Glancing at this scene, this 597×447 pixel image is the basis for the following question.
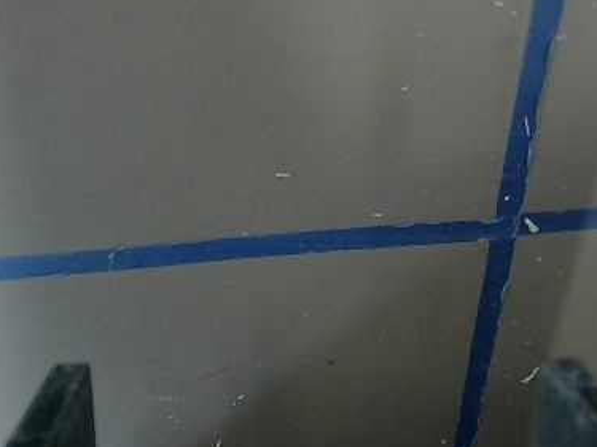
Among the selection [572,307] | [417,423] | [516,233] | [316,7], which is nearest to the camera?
[316,7]

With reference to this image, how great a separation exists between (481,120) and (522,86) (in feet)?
0.054

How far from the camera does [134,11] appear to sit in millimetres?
209

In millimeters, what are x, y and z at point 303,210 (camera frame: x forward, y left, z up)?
(257, -2, 4)

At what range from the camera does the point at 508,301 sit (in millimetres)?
295

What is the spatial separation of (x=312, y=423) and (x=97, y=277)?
118mm

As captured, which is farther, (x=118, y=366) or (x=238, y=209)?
(x=118, y=366)

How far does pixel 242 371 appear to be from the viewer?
11.76 inches

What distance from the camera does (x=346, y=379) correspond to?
30.9cm

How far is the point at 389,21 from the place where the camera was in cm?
22.1

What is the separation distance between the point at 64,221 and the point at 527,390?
20.6 centimetres

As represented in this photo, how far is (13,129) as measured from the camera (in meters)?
0.225

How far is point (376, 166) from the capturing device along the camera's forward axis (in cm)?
25.1

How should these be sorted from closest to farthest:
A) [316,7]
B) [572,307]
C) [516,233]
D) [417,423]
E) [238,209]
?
1. [316,7]
2. [238,209]
3. [516,233]
4. [572,307]
5. [417,423]

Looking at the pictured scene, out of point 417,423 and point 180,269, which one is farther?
point 417,423

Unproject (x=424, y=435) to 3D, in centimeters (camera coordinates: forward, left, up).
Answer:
(33.5, -5.5, -9.3)

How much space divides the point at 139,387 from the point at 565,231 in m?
0.174

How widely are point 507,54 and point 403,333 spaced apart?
0.118 meters

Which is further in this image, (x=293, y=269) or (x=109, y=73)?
(x=293, y=269)

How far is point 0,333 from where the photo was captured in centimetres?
27.1

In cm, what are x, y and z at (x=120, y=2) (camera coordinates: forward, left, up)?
(20.7, 5.1, 6.3)

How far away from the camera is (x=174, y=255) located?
0.858 ft
